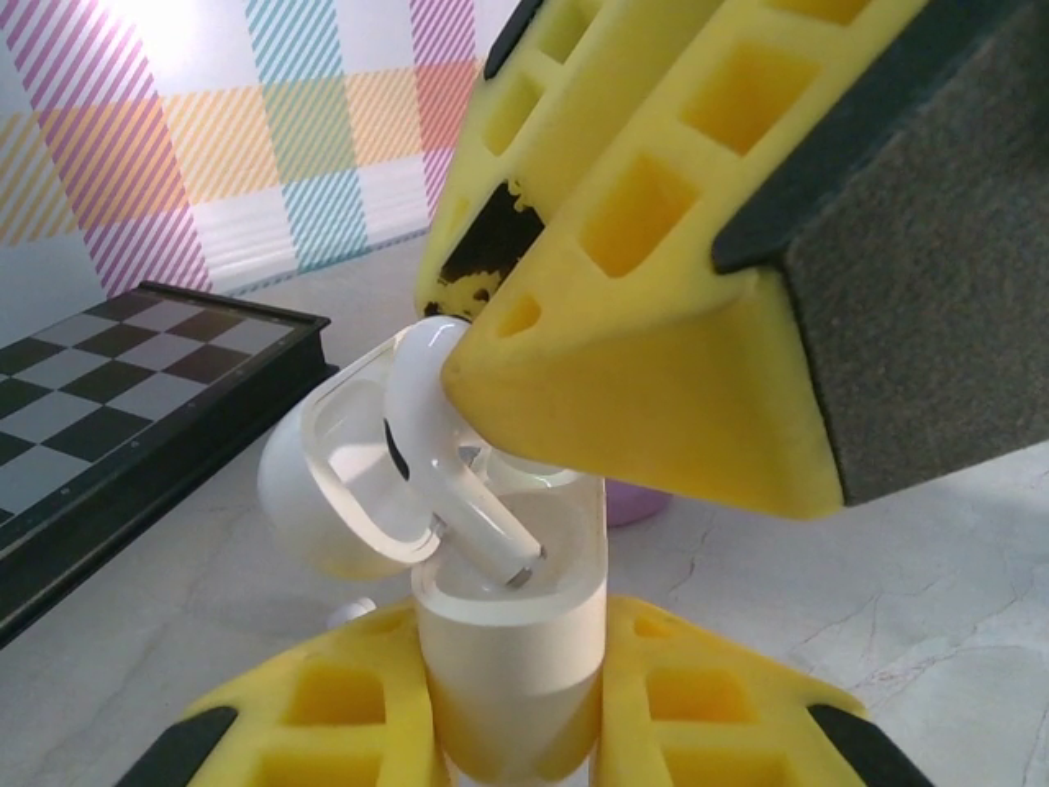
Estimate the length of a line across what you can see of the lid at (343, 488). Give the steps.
Actual size ≈ 2.1 cm
Edges: (326, 382), (359, 580)
Size in the image = √((359 - 326)² + (580 - 382)²) = 201 px
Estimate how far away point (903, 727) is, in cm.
25.1
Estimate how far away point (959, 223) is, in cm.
4.3
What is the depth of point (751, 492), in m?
0.06
